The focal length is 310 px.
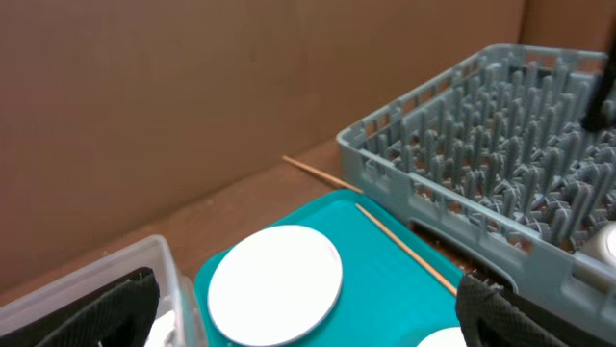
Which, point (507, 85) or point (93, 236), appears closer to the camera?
point (93, 236)

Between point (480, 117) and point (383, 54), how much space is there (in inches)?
9.61

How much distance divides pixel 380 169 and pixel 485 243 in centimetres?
16.9

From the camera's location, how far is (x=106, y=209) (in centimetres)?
57.1

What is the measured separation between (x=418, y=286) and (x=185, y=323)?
11.02 inches

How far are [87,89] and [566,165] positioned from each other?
730 millimetres

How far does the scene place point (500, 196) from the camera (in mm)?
467

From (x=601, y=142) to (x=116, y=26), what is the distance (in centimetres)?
75.5

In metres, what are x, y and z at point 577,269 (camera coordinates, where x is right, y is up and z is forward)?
(0.255, -0.089, 0.293)

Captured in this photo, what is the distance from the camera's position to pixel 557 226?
386mm

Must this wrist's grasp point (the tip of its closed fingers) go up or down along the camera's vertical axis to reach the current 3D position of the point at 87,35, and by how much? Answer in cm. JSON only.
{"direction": "up", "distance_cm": 23.3}

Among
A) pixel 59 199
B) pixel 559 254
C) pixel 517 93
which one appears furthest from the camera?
pixel 517 93

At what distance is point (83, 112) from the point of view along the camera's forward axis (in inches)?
19.02

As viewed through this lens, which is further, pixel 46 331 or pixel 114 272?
pixel 114 272

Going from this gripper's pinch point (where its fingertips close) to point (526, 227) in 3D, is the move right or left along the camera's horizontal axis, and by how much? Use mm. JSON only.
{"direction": "right", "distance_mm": 223}

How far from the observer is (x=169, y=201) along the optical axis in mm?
621

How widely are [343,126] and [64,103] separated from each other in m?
0.52

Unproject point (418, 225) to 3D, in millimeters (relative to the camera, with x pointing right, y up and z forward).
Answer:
(163, -75, 465)

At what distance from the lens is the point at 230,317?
0.40 metres

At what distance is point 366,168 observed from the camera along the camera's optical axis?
500mm

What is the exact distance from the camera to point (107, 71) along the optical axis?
18.59 inches

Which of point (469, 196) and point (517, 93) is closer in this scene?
point (469, 196)

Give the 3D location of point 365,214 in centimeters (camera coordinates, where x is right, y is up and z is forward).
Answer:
(9.2, -6.5, 51.1)

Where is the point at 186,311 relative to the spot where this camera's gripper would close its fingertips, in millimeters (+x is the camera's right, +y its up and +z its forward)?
(-142, -126, 267)

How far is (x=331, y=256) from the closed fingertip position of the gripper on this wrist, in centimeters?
35.2

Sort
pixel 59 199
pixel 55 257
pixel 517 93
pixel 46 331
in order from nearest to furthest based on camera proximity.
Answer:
pixel 46 331 < pixel 59 199 < pixel 55 257 < pixel 517 93

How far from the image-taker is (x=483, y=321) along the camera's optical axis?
8.2 centimetres
